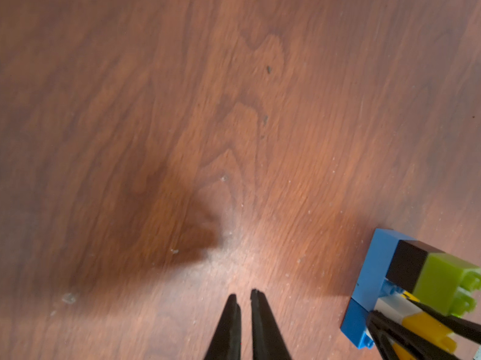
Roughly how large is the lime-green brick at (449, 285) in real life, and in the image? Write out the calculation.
Actual size ~ 3.7 cm
Opposite edges: (438, 311), (461, 259)
Apparent size = sqrt((461 - 438)**2 + (311 - 259)**2) = 57 px
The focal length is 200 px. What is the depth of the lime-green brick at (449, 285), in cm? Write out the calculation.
Distance = focal length * actual size / apparent size = 200 * 3.7 / 57 = 13.0 cm
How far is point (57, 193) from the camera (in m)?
0.075
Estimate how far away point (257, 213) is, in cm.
11.5
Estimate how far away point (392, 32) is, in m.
0.126
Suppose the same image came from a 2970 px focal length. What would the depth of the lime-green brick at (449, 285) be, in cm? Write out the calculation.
Distance = focal length * actual size / apparent size = 2970 * 3.7 / 57 = 192.8 cm
